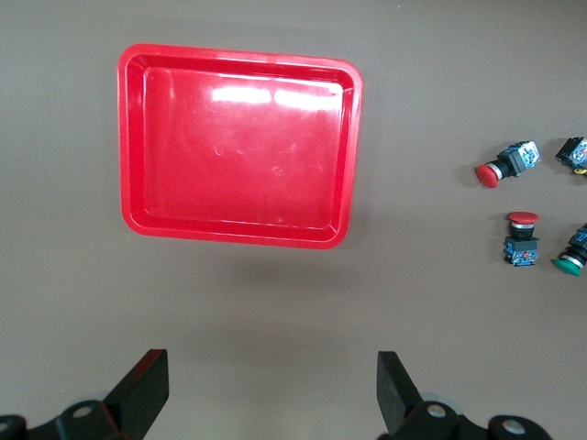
### In three-dimensional space, how far apart are the surface at (259, 46) and the surface at (291, 382)?
about 53 cm

### In three-dimensional space, how far apart are the surface at (17, 256) and the surface at (546, 237)?
about 83 cm

### In three-dimensional space, how far apart are the surface at (290, 340) and the surface at (328, 108)?
about 37 cm

### Which one is closer to the lens, the surface at (328, 108) or the surface at (290, 340), in this image?
the surface at (328, 108)

### In this image, which is closer: the surface at (259, 46) or the surface at (291, 382)?
the surface at (259, 46)

